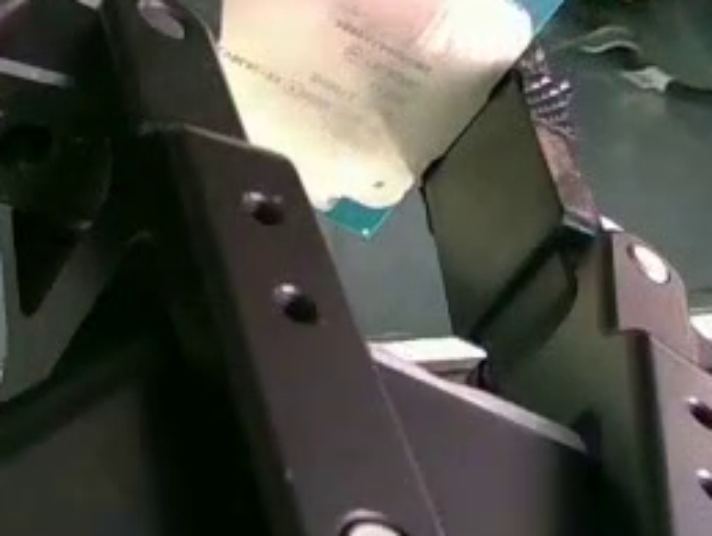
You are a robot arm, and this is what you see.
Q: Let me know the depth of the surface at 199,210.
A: About 82 mm
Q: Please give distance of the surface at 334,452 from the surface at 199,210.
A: About 22 mm
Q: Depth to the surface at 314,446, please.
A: About 69 mm
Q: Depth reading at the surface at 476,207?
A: About 147 mm
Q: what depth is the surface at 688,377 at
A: About 102 mm
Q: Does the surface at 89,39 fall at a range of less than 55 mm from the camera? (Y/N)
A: N
